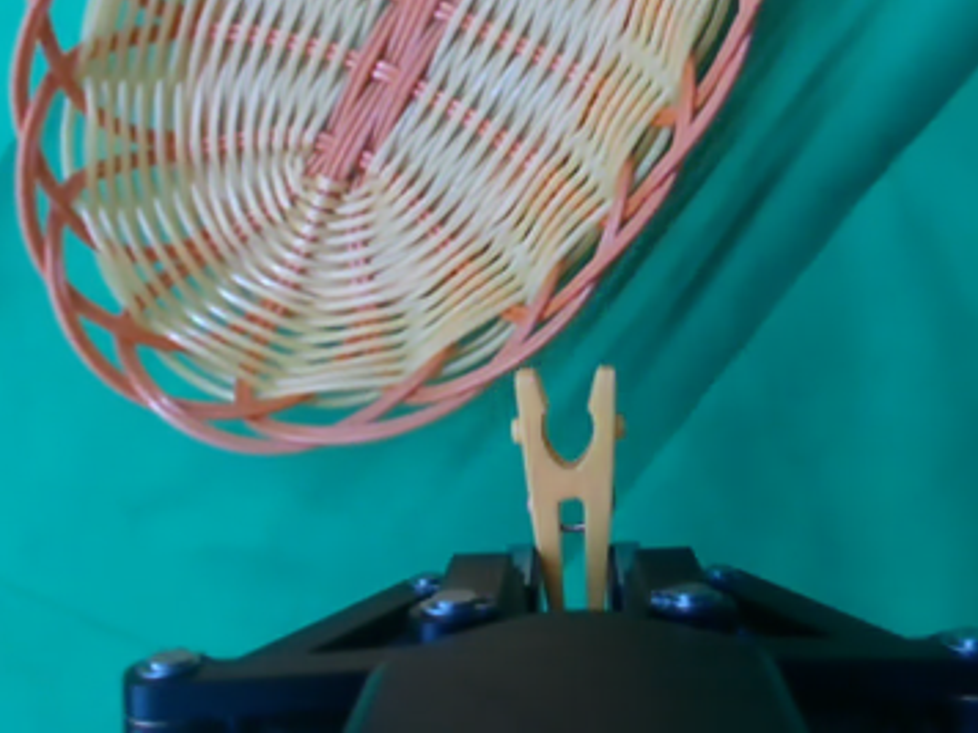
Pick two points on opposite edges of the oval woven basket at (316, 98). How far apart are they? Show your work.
Real size: about 15.6 cm
Edges: (12, 98), (723, 98)
Size in pixels = 723 - 12 = 711 px
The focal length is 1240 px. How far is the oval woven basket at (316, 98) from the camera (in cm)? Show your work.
Depth = focal length * real size / size in pixels = 1240 * 15.6 / 711 = 27.2 cm
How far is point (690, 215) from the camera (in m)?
0.293
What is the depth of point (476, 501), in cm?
31.4
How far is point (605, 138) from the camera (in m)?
0.278
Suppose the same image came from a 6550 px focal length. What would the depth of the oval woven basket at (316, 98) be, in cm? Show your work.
Depth = focal length * real size / size in pixels = 6550 * 15.6 / 711 = 143.7 cm
